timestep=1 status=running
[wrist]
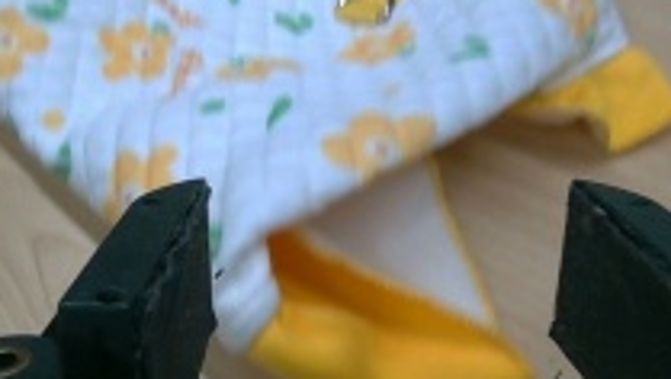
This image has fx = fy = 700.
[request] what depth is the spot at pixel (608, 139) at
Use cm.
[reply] 22.9 centimetres
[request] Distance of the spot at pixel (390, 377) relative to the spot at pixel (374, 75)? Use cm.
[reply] 9.1 centimetres
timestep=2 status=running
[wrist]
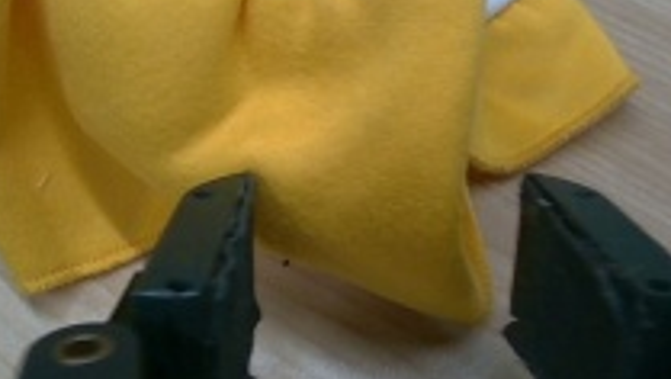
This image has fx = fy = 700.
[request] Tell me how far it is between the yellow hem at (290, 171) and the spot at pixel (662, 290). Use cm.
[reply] 4.7 centimetres
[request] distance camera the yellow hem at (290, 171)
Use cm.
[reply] 9.4 centimetres
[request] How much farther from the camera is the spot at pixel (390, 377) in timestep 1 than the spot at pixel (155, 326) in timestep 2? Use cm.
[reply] 9.4 centimetres
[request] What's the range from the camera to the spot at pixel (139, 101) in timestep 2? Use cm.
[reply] 9.6 centimetres
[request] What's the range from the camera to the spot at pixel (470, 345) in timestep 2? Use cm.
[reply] 12.0 centimetres
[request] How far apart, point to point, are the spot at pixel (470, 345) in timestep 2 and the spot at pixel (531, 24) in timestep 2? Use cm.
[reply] 6.6 centimetres
